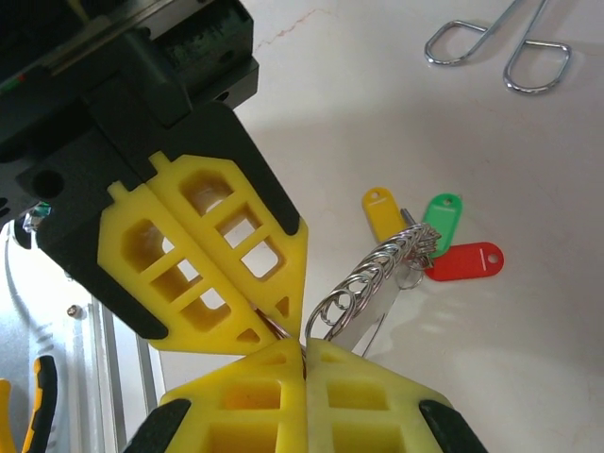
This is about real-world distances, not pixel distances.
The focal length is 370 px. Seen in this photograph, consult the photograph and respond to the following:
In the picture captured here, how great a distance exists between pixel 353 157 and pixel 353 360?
9.19 inches

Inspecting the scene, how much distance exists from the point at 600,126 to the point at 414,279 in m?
0.159

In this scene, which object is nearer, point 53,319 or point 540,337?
point 540,337

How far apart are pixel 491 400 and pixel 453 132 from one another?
0.595ft

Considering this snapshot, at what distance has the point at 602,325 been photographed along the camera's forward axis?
8.08 inches

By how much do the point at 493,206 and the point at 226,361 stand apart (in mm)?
214

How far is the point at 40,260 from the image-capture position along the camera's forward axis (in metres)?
0.362

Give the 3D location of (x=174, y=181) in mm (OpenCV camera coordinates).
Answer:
(-30, -11, 88)

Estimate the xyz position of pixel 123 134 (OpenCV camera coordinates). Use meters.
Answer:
(-0.040, -0.021, 0.083)

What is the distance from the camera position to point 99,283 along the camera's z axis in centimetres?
8.7

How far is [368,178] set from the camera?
0.283 metres

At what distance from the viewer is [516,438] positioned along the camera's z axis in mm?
199

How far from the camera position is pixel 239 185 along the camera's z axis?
0.305 ft

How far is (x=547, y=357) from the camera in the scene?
0.208m

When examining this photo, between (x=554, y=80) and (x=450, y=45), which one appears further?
(x=450, y=45)

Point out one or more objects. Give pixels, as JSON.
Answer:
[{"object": "keys", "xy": [429, 241]}]

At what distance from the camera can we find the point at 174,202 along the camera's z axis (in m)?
0.089

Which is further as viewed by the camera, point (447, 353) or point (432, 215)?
point (432, 215)
